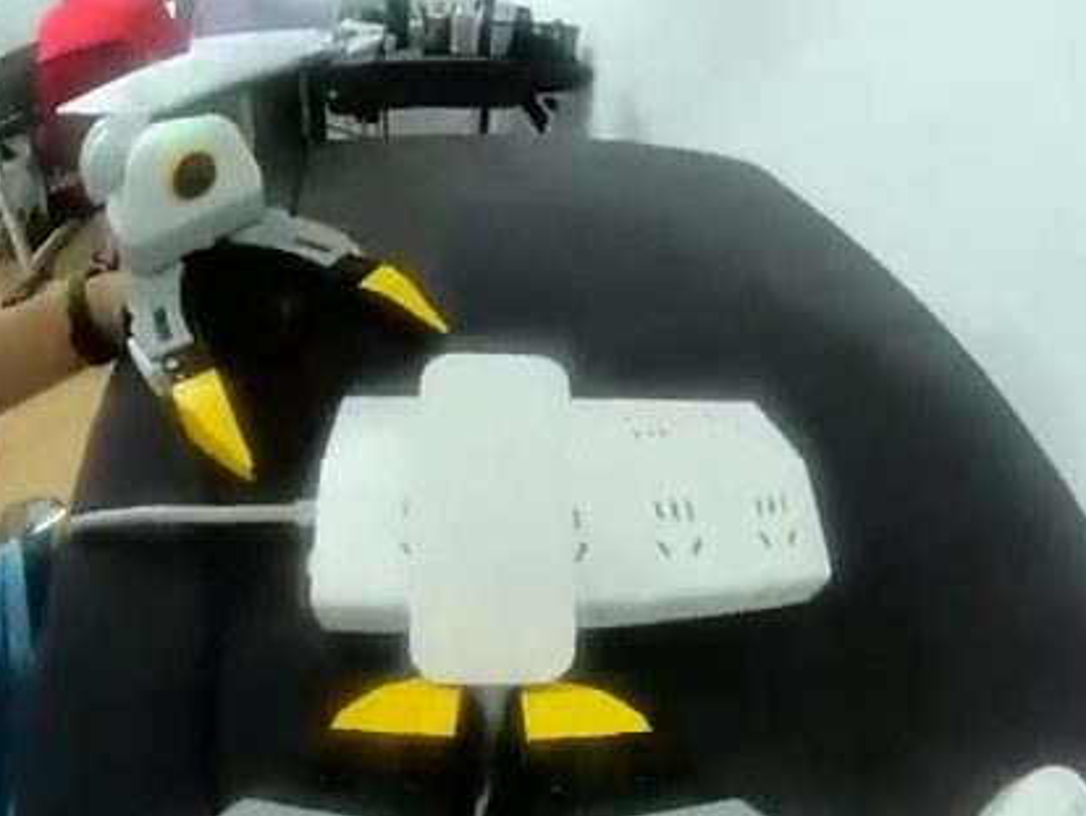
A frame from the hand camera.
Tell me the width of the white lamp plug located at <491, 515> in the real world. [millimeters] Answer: It's about 33 millimeters across.
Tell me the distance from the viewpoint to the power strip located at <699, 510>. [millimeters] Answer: Roughly 201 millimeters from the viewpoint.
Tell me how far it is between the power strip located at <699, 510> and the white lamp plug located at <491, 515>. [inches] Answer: About 4.8 inches, straight-line.
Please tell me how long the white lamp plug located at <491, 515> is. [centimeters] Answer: It's 6.8 centimeters long.
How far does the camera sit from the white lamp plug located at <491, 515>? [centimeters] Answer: Close to 10.9 centimeters.
